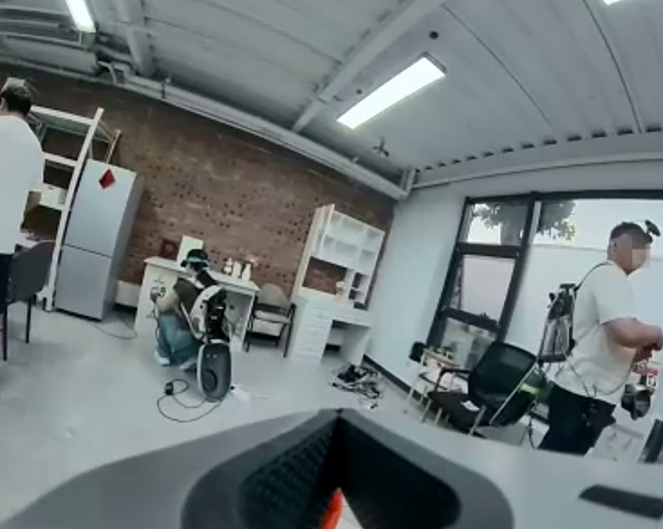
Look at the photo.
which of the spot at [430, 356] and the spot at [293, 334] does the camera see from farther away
spot at [293, 334]

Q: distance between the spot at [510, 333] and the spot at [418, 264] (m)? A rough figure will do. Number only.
1.4

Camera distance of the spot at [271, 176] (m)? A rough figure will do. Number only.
3.2

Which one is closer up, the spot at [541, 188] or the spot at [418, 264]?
spot at [541, 188]

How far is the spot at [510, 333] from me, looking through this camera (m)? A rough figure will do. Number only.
2.3

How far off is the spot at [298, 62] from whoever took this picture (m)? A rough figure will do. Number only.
2.0

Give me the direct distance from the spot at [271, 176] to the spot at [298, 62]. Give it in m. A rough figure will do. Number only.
1.4

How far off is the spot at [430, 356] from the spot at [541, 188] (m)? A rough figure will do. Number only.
2.0

